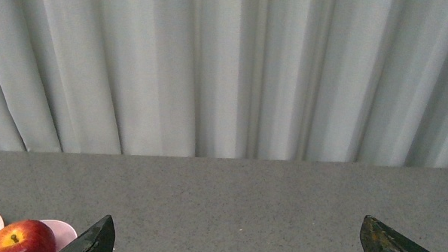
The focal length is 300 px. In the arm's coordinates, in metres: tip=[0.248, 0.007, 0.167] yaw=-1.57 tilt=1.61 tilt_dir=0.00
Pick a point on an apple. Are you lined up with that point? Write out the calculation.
Apple: at (23, 244)
Spot straight below the gripper: below the picture
Error right in the picture: about -0.237 m
Error up in the picture: about 0.193 m
Picture right, in the arm's axes = (cos(yaw), sin(yaw)) = (cos(-1.57), sin(-1.57)) = (0.001, -1.000)
Picture up, in the arm's axes = (-sin(yaw), cos(yaw)) = (1.000, 0.001)
Move = error right * picture right + error up * picture up = -0.237 * (0.001, -1.000) + 0.193 * (1.000, 0.001) = (0.193, 0.237) m
Goal = tip + move = (0.248, 0.007) + (0.193, 0.237) = (0.441, 0.244) m
Length of the move = sqrt(0.193^2 + 0.237^2) = 0.306 m
Lined up (within 0.02 m)? 0.306 >= 0.02, so no
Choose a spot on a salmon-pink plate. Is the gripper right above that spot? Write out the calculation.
Salmon-pink plate: at (65, 234)
Spot straight below the gripper: below the picture
Error right in the picture: about -0.221 m
Error up in the picture: about 0.255 m
Picture right, in the arm's axes = (cos(yaw), sin(yaw)) = (cos(-1.57), sin(-1.57)) = (0.001, -1.000)
Picture up, in the arm's axes = (-sin(yaw), cos(yaw)) = (1.000, 0.001)
Move = error right * picture right + error up * picture up = -0.221 * (0.001, -1.000) + 0.255 * (1.000, 0.001) = (0.255, 0.221) m
Goal = tip + move = (0.248, 0.007) + (0.255, 0.221) = (0.503, 0.228) m
Length of the move = sqrt(0.255^2 + 0.221^2) = 0.337 m
Lined up (within 0.02 m)? 0.337 >= 0.02, so no
